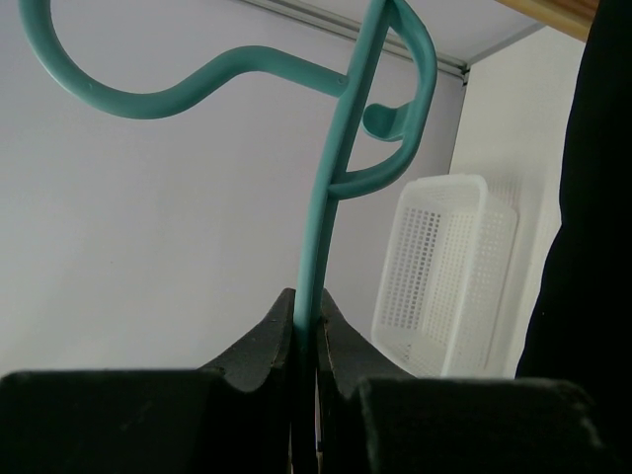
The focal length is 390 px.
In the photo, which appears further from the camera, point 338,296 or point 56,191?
point 338,296

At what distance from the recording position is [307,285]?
0.105 m

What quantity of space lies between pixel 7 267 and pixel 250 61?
83.2 cm

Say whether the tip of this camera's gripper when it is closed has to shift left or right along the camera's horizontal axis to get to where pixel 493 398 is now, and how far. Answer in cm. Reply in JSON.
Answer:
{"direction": "right", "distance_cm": 1.9}

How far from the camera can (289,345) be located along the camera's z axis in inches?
3.62

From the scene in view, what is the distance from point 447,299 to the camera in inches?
29.67

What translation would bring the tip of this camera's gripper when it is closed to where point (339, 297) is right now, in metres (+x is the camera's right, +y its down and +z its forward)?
(0.057, 0.111, 0.741)

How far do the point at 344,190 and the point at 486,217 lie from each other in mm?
523

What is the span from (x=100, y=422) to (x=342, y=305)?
2.874ft

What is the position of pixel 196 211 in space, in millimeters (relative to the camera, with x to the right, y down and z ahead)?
(-245, -58, 788)

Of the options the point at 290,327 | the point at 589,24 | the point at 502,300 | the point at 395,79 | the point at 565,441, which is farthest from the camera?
the point at 395,79

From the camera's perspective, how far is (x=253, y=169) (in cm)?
81.0

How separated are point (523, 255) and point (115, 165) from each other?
745mm

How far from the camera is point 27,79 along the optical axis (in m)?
0.689

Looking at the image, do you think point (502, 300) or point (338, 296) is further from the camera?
point (338, 296)

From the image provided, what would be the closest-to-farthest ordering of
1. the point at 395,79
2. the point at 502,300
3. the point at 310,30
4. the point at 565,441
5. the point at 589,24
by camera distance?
1. the point at 565,441
2. the point at 589,24
3. the point at 502,300
4. the point at 310,30
5. the point at 395,79

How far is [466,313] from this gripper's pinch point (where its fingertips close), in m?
0.487

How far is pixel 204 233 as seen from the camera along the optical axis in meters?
0.798

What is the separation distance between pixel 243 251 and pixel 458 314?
1.486 feet

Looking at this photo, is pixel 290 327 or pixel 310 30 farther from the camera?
pixel 310 30

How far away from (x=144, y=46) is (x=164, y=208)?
12.24 inches

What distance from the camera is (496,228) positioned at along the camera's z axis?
0.588m

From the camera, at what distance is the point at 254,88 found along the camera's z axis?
79.3 centimetres

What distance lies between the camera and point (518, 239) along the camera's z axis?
0.614 meters

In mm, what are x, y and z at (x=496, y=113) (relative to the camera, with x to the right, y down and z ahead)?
(340, -240, 725)

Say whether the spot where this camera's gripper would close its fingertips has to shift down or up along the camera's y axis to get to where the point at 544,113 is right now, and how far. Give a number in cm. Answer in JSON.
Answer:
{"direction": "up", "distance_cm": 22.4}

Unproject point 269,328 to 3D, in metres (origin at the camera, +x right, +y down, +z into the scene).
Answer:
(-0.012, 0.023, 0.099)
